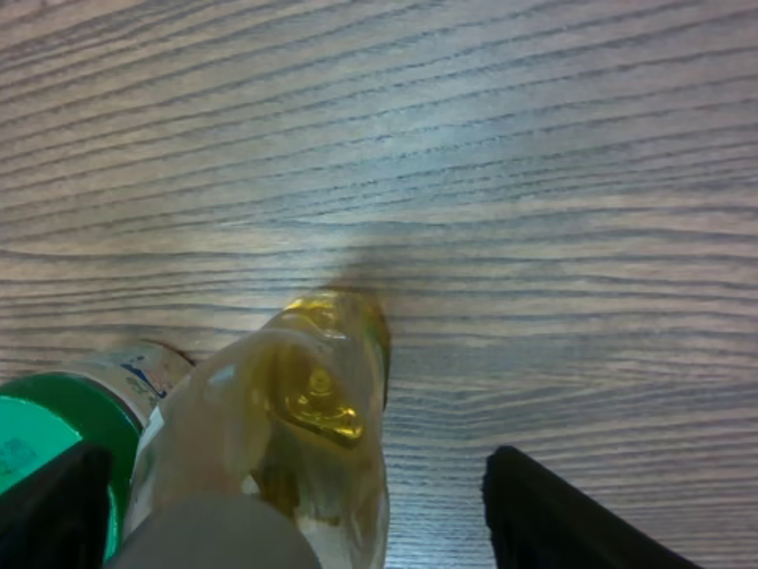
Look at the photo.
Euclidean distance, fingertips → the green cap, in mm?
96 mm
